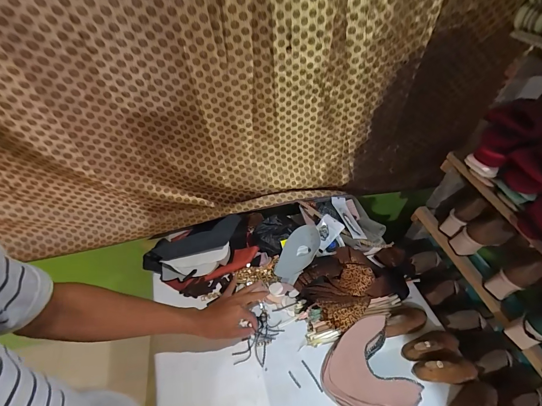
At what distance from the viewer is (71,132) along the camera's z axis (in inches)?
23.28

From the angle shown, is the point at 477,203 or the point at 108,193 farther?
the point at 108,193

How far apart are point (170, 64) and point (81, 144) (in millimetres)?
280

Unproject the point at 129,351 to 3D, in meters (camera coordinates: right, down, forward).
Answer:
(-0.669, 0.700, 1.281)

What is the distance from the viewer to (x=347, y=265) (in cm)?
71.2

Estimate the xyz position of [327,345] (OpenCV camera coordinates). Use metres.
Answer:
(0.134, 0.338, 0.641)

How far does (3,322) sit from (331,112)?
2.398 ft

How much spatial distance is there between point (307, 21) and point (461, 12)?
0.34 meters

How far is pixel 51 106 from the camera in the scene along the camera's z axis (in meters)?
0.54

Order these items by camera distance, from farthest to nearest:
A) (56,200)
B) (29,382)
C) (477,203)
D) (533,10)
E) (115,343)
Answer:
(115,343)
(56,200)
(477,203)
(533,10)
(29,382)

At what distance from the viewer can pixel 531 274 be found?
1.824ft

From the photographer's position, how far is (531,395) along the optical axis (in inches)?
24.36

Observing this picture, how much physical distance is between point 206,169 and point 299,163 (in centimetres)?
27.8

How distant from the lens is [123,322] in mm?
454

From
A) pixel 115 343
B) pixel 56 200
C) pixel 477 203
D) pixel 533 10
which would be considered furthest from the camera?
pixel 115 343

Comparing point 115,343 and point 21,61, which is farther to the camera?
point 115,343

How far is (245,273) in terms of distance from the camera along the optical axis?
2.456 ft

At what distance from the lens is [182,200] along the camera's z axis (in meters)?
0.83

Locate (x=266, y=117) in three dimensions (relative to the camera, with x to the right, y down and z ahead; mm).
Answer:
(-11, -219, 696)

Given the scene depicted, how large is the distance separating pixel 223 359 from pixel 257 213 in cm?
40.5

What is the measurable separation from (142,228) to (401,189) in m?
0.94

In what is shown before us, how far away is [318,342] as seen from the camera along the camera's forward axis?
642mm

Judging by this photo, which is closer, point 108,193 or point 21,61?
point 21,61
